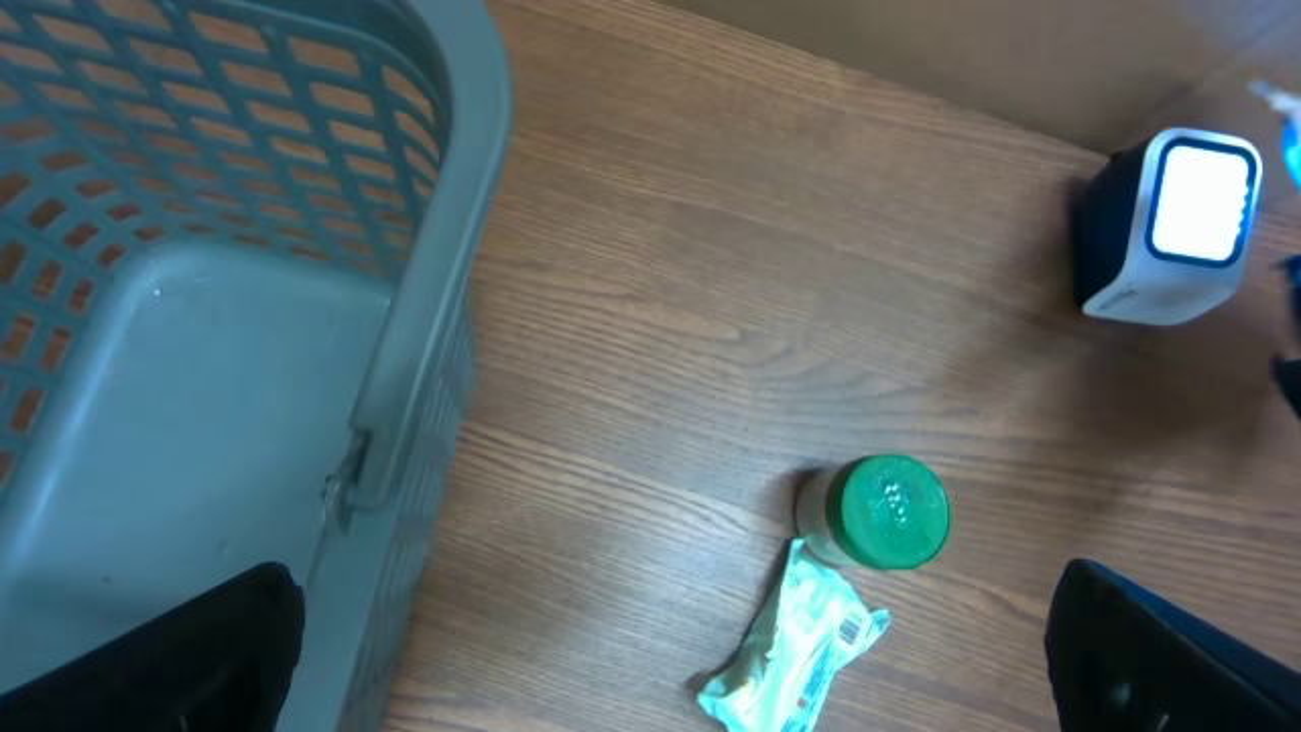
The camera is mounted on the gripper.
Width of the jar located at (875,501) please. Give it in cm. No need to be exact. about 6 centimetres
